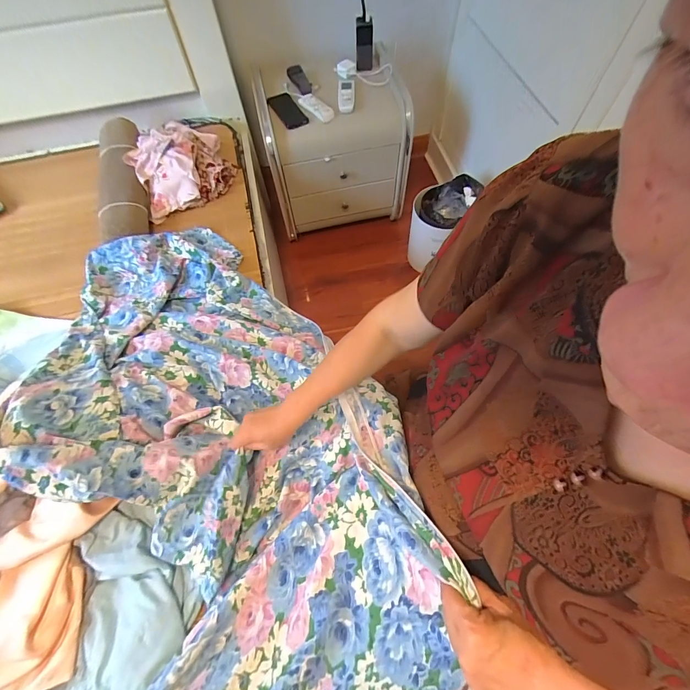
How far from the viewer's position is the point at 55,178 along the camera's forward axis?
1070 mm

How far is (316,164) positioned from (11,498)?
118.4cm

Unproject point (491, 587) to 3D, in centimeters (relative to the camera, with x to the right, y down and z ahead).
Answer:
(14.9, 24.6, 34.8)

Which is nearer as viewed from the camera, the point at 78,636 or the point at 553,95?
the point at 78,636

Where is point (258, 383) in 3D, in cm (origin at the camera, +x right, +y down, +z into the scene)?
(-17.7, 7.9, 70.0)

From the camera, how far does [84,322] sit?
80.5 cm

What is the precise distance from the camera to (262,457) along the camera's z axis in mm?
621

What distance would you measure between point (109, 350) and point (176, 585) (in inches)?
18.72

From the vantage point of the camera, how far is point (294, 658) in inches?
16.89

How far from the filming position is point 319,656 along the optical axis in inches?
17.17

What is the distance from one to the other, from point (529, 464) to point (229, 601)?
46.5cm

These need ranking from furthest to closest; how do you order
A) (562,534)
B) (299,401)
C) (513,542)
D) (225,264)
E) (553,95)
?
(553,95) > (225,264) > (299,401) > (513,542) > (562,534)

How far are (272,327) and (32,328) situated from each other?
0.592 m

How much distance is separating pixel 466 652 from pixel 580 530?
0.582ft

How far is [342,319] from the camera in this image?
4.192 feet

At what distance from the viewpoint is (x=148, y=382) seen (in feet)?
2.235

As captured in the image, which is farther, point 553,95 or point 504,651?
point 553,95

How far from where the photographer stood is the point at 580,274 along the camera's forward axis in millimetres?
212

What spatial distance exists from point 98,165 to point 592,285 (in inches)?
53.42

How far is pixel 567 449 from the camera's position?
0.817 ft

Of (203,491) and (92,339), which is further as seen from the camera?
(92,339)

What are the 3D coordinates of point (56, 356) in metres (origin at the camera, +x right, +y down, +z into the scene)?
(-0.596, 0.023, 0.709)

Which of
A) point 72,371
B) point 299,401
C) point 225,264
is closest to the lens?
point 299,401
